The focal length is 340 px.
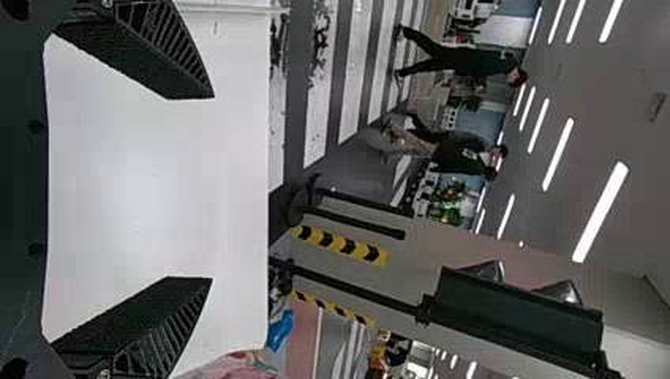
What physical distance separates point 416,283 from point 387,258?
0.913 ft

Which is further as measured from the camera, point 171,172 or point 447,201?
point 447,201

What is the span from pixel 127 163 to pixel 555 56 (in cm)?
965.5

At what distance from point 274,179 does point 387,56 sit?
8.820ft

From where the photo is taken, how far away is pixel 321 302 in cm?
294.7

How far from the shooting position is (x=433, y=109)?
259.87 inches

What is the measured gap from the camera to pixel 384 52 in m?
4.101

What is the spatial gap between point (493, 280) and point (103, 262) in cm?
169.8

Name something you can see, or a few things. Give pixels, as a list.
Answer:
- pinkish packet [237, 368]

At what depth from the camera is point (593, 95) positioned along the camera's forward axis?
4794 mm

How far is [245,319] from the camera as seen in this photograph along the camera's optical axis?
2.522 feet

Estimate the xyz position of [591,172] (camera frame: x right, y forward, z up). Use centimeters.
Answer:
(312.3, 413.3, 18.2)

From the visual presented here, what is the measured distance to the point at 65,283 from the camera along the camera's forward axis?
1.193 ft

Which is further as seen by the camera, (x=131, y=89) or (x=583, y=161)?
(x=583, y=161)

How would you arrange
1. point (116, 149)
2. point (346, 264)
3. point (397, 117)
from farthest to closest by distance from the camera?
point (397, 117)
point (346, 264)
point (116, 149)

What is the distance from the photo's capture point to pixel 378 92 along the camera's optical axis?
4245 millimetres

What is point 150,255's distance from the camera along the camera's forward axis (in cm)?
46.6

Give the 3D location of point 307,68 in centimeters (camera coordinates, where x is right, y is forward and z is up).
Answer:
(-19.2, 236.5, 82.5)
